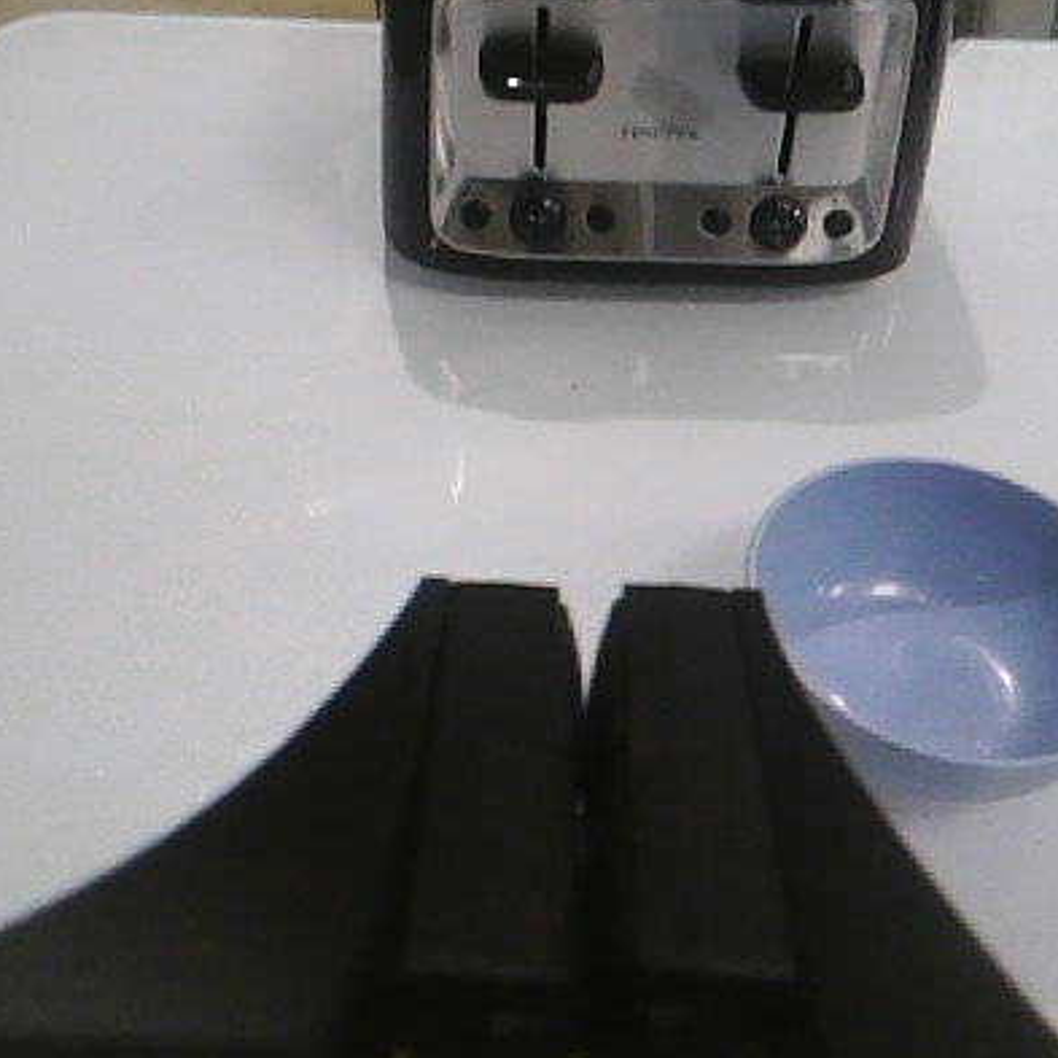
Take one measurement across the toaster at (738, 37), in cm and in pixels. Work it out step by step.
True span ≈ 24.8 cm
Edges: (387, 31), (947, 41)
Apparent span = √((947 - 387)² + (41 - 31)²) = 560 px
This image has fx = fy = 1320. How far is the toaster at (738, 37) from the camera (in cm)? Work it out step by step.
Distance = focal length · true span / apparent span = 1320 · 24.8 / 560 = 58.5 cm
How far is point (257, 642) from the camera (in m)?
0.485
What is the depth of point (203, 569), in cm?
51.1
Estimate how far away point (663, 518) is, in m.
0.544
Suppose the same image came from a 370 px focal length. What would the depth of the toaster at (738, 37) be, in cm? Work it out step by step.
Distance = focal length · true span / apparent span = 370 · 24.8 / 560 = 16.4 cm
